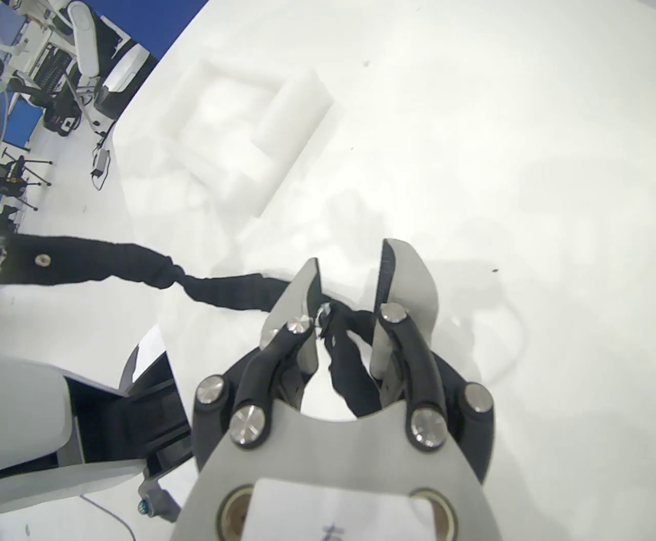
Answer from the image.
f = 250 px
Say which is nearer to the lens: the spot at pixel x=442, y=281 or the spot at pixel x=116, y=172. Answer in JSON. Answer: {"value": "spot at pixel x=442, y=281"}
Let me know the depth of the spot at pixel x=195, y=40. (Unit: inches) Answer in JSON. Answer: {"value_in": 18.2}
The spot at pixel x=170, y=406 and the spot at pixel x=88, y=323: which one is nearer to the camera? Answer in JSON. Answer: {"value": "spot at pixel x=170, y=406"}
At what distance from the camera does the spot at pixel x=162, y=334 appear? (Unit: inches) Answer in JSON. Answer: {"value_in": 12.4}
Estimate the distance from the camera to the spot at pixel x=304, y=113. (Unit: inches) Answer in JSON. Answer: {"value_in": 9.6}
